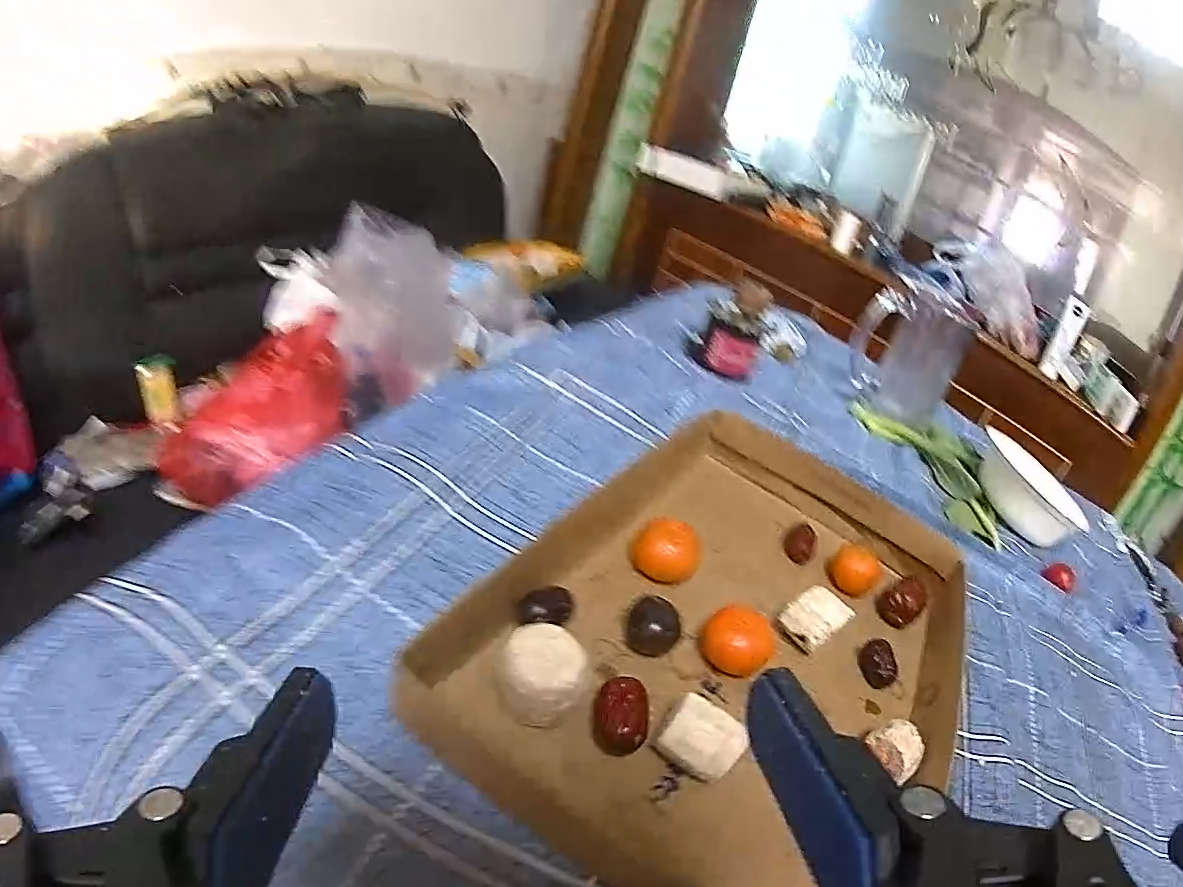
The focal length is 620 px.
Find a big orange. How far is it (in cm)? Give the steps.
Location: (664, 552)
Endpoints: (637, 534), (697, 568)
Apparent size = sqrt((697 - 637)^2 + (568 - 534)^2) = 69 px
Actual size: about 3.5 cm
Distance = focal length * actual size / apparent size = 620 * 3.5 / 69 = 31.4 cm
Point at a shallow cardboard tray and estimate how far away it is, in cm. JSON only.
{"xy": [714, 859], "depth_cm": 19.4}
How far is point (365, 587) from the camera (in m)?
0.255
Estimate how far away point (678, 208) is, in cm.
122.6
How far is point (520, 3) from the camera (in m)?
1.225
